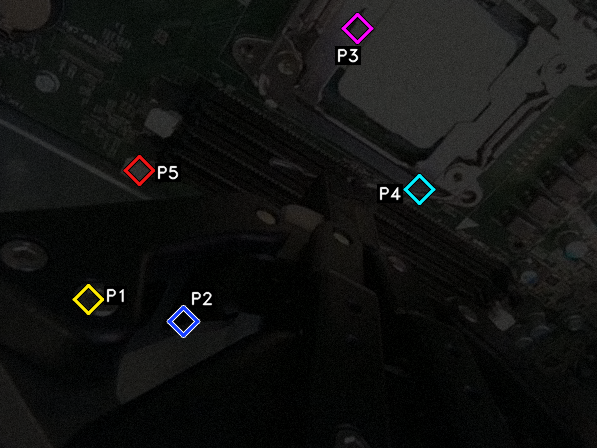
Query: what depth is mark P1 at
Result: Roughly 6.9 centimeters
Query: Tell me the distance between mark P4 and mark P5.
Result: Roughly 9.8 centimeters
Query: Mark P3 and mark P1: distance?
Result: Roughly 11.4 centimeters
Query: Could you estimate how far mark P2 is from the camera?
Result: Roughly 10.2 centimeters
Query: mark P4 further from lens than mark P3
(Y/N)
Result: Y
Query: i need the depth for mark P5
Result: Roughly 16.8 centimeters
